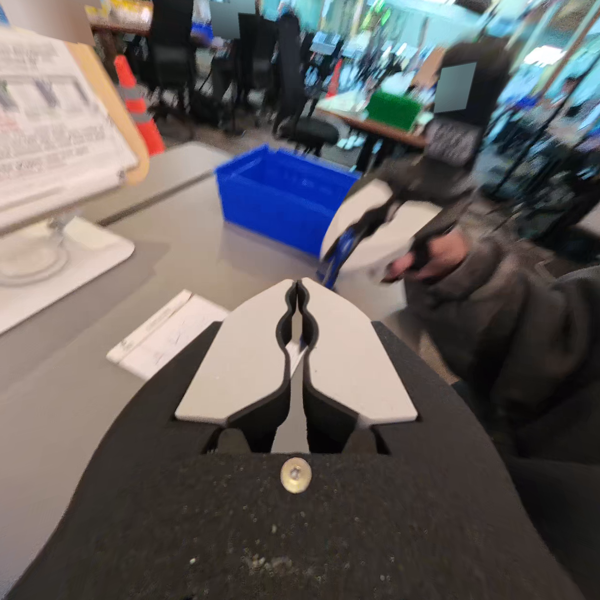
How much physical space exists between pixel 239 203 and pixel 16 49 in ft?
0.955

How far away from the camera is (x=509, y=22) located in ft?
12.010

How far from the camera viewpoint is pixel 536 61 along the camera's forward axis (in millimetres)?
4316

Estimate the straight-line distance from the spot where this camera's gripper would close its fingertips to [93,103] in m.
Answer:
0.383

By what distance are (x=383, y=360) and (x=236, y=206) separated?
0.481 m

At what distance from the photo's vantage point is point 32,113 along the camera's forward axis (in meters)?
0.262

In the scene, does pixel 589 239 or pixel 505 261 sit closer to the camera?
pixel 505 261

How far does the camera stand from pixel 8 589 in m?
0.176

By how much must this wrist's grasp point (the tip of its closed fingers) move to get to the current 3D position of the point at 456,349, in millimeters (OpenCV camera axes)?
(222, 79, 212)

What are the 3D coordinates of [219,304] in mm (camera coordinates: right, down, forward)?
(-121, 7, 380)

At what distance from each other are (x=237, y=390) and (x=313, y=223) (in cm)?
41.3

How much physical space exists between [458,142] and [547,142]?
4.262 metres

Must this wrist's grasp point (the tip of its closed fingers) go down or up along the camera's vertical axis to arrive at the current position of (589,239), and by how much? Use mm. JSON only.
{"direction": "up", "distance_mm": 115}

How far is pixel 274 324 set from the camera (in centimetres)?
9.4

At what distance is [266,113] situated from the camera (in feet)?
12.482

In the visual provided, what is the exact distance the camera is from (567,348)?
1.045 ft

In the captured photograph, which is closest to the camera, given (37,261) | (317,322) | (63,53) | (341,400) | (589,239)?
(341,400)

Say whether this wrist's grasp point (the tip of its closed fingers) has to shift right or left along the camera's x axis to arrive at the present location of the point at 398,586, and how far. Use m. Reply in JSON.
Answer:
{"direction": "right", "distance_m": 0.016}

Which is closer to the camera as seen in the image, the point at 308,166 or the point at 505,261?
the point at 505,261

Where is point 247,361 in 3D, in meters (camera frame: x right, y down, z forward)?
(-0.016, 0.019, 0.078)

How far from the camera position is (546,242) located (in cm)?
244.2

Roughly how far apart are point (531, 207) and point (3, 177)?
13.523ft

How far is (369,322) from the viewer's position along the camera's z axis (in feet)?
0.311

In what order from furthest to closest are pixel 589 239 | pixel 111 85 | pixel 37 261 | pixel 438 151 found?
pixel 589 239
pixel 37 261
pixel 111 85
pixel 438 151

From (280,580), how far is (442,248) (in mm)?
277

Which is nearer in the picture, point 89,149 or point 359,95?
point 89,149

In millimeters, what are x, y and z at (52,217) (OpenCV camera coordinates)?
(-274, -92, 279)
